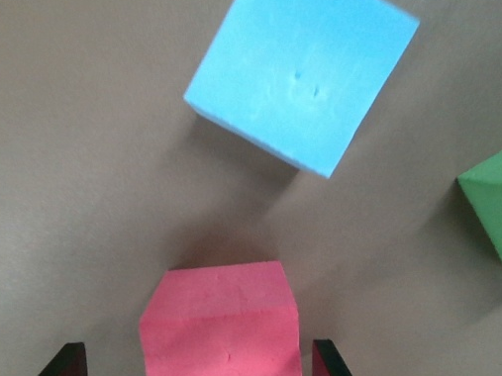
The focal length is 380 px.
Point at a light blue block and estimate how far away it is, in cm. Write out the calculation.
Pixel: (307, 46)
Edge pixels: (224, 20), (374, 100)
Size in pixels = √((374 - 224)² + (100 - 20)²) = 170 px
Actual size ≈ 5.8 cm
Depth = focal length · actual size / size in pixels = 380 · 5.8 / 170 = 13.0 cm
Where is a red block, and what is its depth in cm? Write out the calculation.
Pixel: (219, 329)
Edge pixels: (145, 364), (298, 351)
Size in pixels = √((298 - 145)² + (364 - 351)²) = 154 px
Actual size ≈ 5.9 cm
Depth = focal length · actual size / size in pixels = 380 · 5.9 / 154 = 14.6 cm
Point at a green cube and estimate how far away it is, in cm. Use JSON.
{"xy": [501, 187], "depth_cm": 16.0}
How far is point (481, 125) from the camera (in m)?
0.188
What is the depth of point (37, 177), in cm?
19.9
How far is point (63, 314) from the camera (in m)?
0.211
